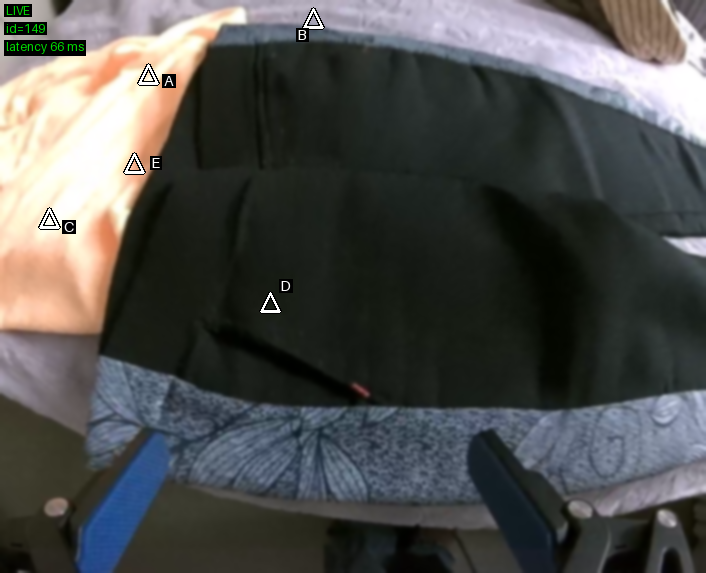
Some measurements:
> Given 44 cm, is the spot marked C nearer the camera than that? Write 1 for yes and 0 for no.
1
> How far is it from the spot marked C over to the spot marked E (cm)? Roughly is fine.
8 cm
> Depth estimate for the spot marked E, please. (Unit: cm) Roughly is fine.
22 cm
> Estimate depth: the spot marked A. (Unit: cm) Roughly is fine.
25 cm
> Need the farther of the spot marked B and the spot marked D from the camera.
the spot marked B
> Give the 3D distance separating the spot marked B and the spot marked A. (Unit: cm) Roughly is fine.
19 cm
